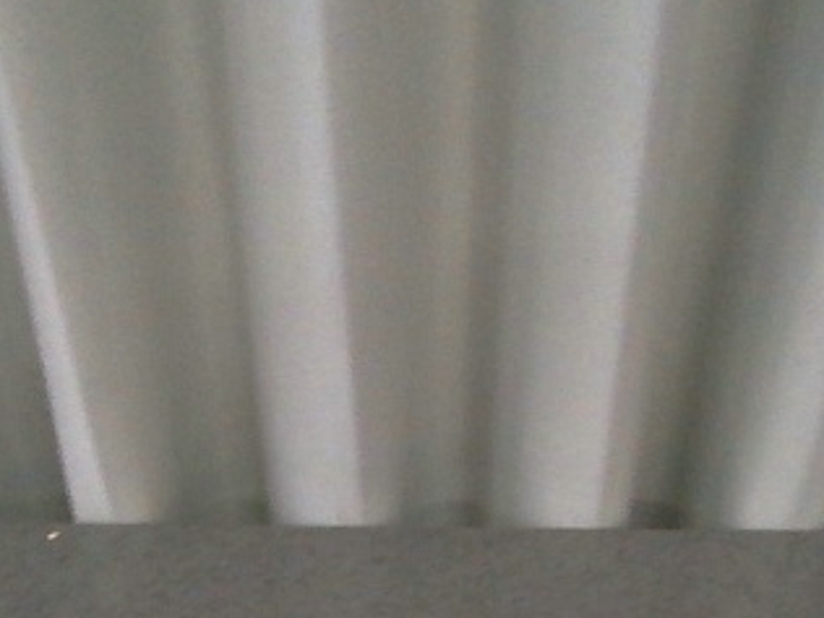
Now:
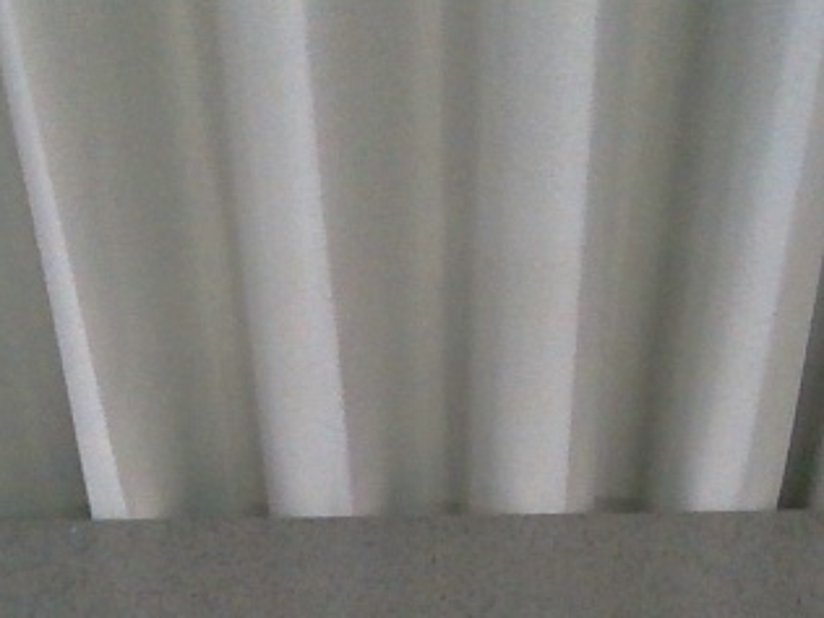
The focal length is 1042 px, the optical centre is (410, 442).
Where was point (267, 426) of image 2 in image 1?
[268, 425]
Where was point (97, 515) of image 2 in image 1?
[79, 517]
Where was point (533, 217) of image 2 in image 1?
[575, 201]
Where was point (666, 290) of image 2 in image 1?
[719, 284]
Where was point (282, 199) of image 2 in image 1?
[289, 175]
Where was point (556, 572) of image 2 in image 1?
[588, 599]
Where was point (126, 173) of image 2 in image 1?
[111, 141]
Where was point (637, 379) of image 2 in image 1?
[682, 381]
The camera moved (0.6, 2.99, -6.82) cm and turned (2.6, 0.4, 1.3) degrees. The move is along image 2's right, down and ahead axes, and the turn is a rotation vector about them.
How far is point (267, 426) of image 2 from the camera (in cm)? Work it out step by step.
In image 1: (268, 425)
Lens distortion: small
Without the rotation = (268, 425) rotated by (-2.6, -0.4, -1.3) degrees = (261, 476)
Shift in y = 476 - 426 = 50 px
Pixels from centre = 476 - 442 = 34 px
Depth = (focal length * move down - pixels from centre * move ahead) / shift = (1042 * 2.99 - 34 * (-6.82)) / 50 = (3115.58 - (-231.88)) / 50 = 3347.46 / 50 = 66.9 cm
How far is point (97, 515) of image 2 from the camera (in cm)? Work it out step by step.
In image 1: (79, 517)
Lens distortion: small
Without the rotation = (79, 517) rotated by (-2.6, -0.4, -1.3) degrees = (72, 573)
Shift in y = 573 - 515 = 58 px
Pixels from centre = 573 - 442 = 131 px
Depth = (focal length * move down - pixels from centre * move ahead) / shift = (1042 * 2.99 - 131 * (-6.82)) / 58 = (3115.58 - (-893.42)) / 58 = 4009 / 58 = 69.1 cm
